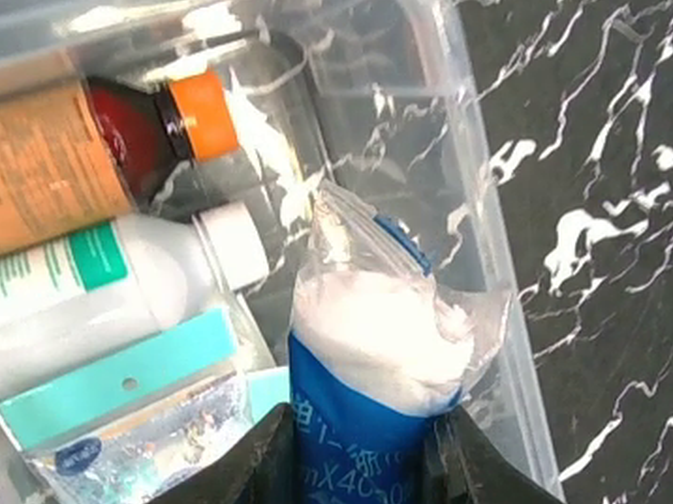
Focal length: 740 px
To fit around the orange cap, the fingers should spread 1.4 centimeters.
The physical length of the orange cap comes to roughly 2.6 centimeters.
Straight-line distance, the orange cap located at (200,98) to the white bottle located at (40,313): 8.4 centimeters.
